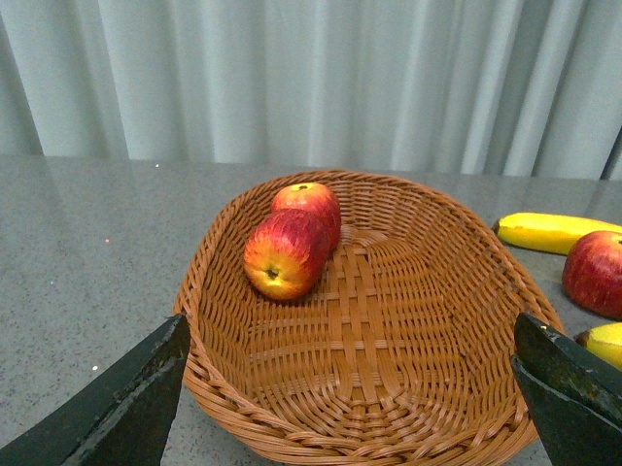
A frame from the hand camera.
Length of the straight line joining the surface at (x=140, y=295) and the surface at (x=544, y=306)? 0.321m
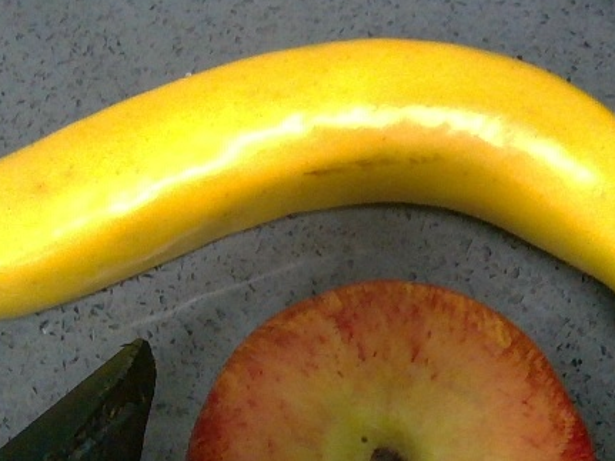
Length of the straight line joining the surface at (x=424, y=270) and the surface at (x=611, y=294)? 0.049m
